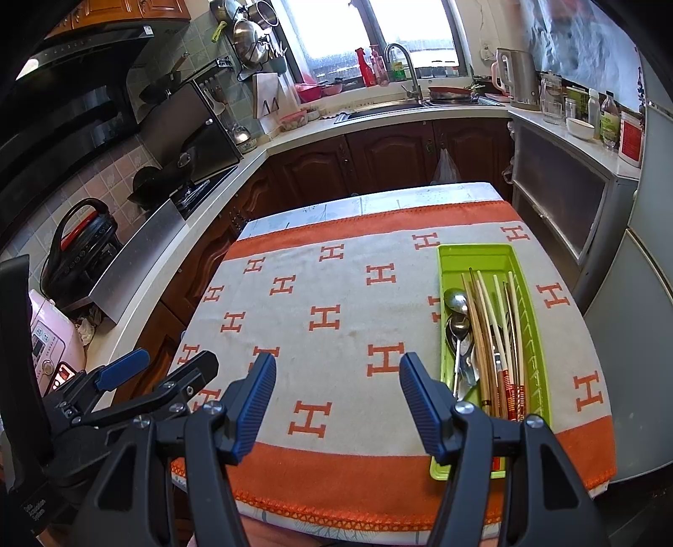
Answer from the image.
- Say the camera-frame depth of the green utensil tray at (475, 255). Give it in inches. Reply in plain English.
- Depth: 13.1 inches.
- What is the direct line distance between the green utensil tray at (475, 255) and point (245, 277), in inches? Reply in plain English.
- That's roughly 16.8 inches.
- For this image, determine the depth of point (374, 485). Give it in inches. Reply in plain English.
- It's roughly 8.0 inches from the lens.
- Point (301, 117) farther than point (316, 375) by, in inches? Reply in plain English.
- 32.0 inches, approximately.
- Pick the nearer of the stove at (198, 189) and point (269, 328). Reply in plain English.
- Point (269, 328) is in front.
